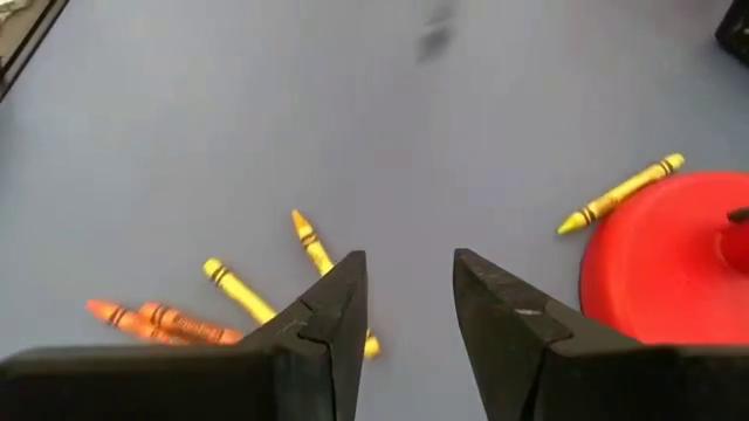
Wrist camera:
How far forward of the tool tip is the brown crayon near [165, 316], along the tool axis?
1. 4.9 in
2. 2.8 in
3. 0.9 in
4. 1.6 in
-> 2.
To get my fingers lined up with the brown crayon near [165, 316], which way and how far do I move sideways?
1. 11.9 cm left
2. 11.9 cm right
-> 1.
